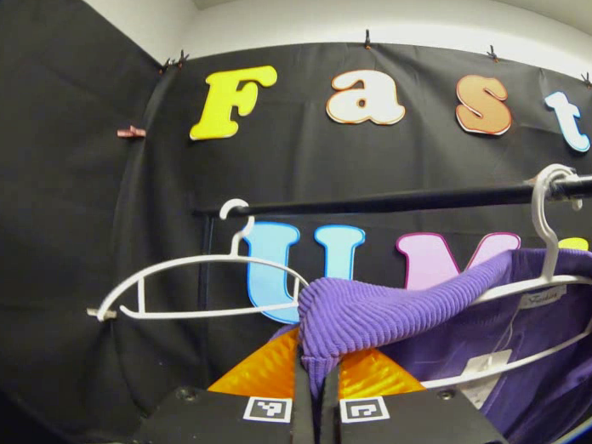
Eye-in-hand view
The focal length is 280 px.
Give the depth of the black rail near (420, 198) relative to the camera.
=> about 19.9 centimeters
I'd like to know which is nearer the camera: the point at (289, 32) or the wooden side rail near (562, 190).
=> wooden side rail not found
